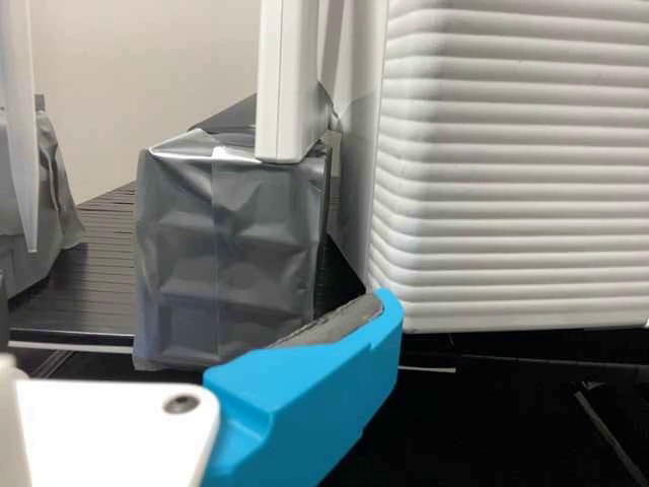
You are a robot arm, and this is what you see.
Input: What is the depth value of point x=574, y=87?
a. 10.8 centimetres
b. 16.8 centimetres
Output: b. 16.8 centimetres
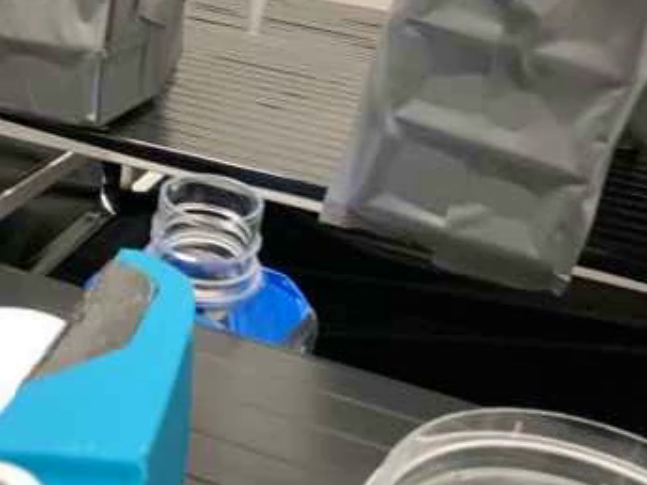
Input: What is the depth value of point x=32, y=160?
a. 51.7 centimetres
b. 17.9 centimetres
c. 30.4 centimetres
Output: a. 51.7 centimetres
